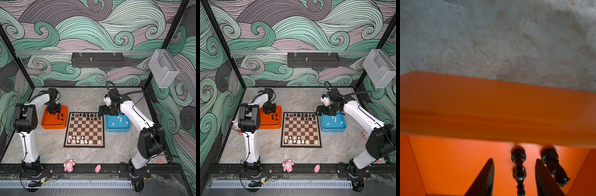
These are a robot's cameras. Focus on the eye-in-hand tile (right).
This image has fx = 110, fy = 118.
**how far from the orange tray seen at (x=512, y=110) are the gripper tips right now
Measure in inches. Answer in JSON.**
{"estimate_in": 2.5}

